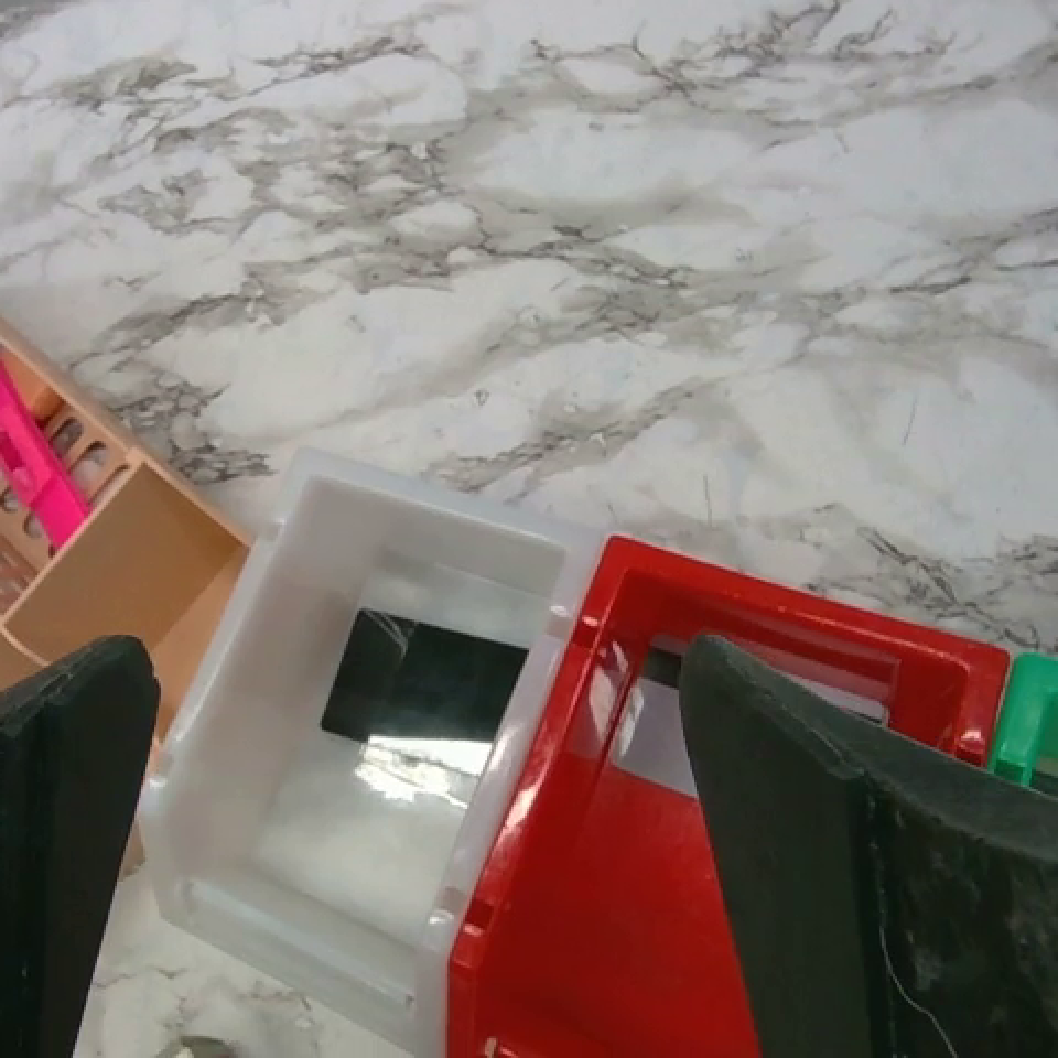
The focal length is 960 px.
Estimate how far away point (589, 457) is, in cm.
40.6
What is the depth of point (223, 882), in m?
0.361
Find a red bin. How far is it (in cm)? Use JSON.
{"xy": [594, 968], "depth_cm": 33.8}
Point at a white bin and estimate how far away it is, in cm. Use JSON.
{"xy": [314, 827], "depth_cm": 38.6}
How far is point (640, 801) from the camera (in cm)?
35.2
